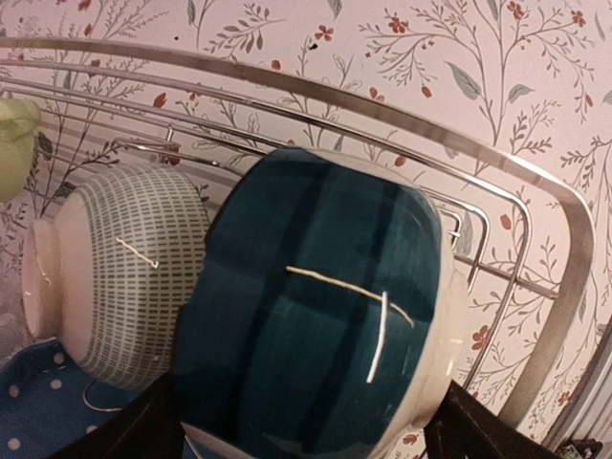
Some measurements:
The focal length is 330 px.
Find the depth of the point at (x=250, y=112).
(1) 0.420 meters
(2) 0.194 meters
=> 2
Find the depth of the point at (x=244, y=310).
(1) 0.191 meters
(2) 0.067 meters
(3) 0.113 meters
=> 2
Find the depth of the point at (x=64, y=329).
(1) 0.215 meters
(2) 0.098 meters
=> 2
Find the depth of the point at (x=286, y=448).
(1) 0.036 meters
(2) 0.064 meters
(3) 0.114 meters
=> 2
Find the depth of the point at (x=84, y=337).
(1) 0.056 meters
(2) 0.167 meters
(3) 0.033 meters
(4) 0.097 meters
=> 4
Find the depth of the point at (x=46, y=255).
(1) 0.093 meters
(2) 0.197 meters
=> 1
